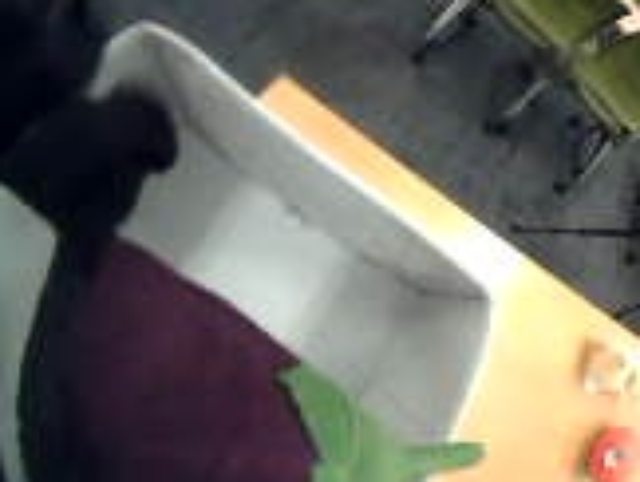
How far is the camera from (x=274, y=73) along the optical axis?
3.775 feet

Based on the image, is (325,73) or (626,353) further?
(325,73)

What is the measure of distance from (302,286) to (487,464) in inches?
12.47

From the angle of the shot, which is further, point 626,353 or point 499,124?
point 499,124

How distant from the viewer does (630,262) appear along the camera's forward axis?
83.0 centimetres

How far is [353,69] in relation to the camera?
3.723ft

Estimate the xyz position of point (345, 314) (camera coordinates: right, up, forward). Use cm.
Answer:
(2.3, -7.1, 29.4)

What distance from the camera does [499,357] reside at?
0.986 ft

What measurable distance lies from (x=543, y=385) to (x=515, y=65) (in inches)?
59.89

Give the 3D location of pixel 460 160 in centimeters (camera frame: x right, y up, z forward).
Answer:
(56.4, 34.1, 111.2)

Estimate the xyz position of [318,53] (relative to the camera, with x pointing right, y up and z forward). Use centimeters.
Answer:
(-6.0, 78.9, 116.7)

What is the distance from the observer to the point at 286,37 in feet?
3.923

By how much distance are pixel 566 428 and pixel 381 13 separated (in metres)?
1.654

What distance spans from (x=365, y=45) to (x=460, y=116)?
1.746 ft

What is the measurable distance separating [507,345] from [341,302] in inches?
8.20

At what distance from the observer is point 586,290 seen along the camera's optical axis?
877 millimetres

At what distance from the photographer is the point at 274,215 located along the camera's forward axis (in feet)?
1.060

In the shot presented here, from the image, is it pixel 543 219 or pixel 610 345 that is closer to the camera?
pixel 610 345

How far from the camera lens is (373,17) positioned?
1195mm

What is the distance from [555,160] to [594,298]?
653mm

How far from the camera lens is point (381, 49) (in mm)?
1141
